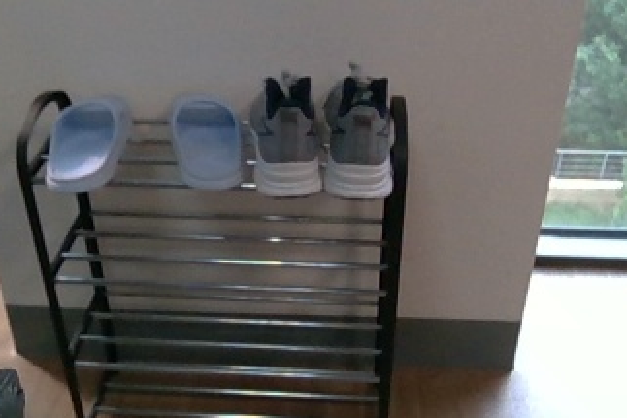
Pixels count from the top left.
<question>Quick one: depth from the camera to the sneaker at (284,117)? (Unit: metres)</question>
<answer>0.939 metres</answer>
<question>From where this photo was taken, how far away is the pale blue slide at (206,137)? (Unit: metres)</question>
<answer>1.015 metres</answer>
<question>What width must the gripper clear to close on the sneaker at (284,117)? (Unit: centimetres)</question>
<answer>8.0 centimetres</answer>
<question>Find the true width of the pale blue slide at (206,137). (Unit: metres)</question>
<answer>0.090 metres</answer>
